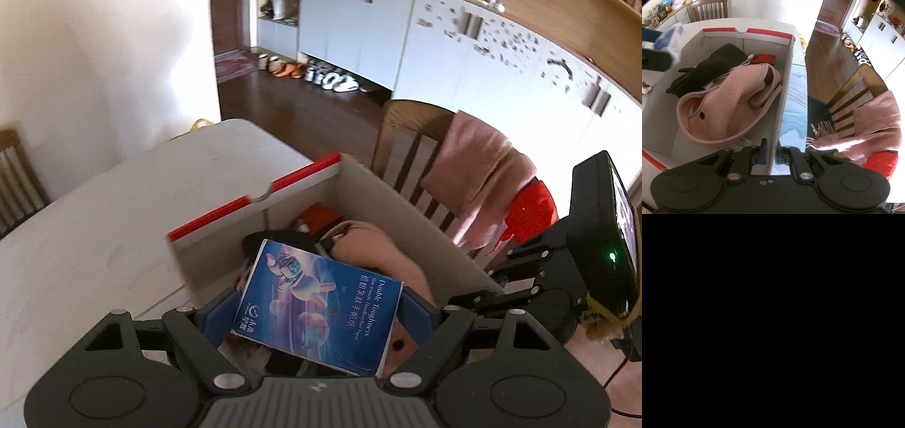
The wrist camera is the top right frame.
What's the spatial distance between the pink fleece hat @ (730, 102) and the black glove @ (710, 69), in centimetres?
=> That's roughly 7.5 centimetres.
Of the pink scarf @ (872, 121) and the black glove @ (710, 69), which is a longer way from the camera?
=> The pink scarf is further away.
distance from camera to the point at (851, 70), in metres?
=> Somewhere near 1.479 metres.
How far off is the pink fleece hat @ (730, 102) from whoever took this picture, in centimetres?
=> Depth: 13.6 centimetres.
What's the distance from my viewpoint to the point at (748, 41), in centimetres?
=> I'd say 22.7 centimetres.
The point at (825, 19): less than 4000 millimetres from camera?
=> yes
